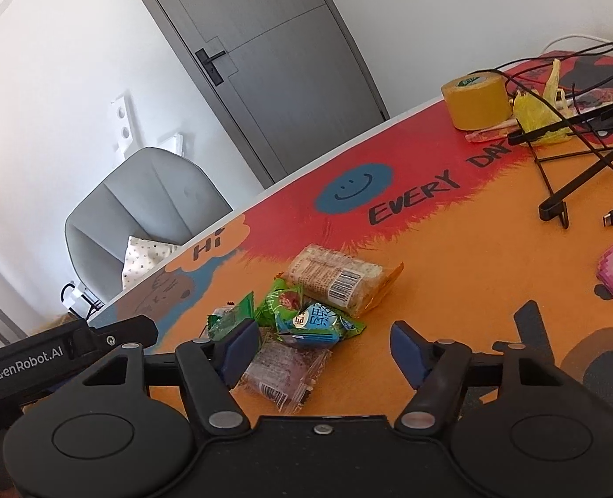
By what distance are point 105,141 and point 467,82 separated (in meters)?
1.910

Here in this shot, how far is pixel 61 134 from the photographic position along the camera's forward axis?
1.479 m

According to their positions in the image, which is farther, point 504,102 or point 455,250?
point 504,102

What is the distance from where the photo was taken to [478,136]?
12.21 inches

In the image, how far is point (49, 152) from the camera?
4.945 ft

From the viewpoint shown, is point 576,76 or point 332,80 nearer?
point 576,76

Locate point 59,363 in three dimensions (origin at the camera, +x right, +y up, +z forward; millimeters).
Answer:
(-101, -46, 99)

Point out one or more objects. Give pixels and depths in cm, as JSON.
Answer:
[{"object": "blue-green snack", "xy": [314, 324], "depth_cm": 20.0}, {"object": "biscuit pack", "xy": [336, 276], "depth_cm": 23.0}, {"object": "purple packet", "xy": [283, 374], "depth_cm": 19.1}]

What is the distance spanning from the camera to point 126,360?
8.0 centimetres

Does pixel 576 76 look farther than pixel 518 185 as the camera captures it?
Yes

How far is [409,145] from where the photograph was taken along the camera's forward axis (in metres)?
0.375

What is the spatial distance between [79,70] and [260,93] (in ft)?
3.635

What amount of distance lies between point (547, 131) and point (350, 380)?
288mm

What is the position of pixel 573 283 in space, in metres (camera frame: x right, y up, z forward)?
(0.161, -0.022, 0.150)

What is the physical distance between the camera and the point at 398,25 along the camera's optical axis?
40.41 inches

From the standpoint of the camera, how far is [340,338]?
0.215m

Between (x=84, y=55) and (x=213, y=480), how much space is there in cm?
208.8

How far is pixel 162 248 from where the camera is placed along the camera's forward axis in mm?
858
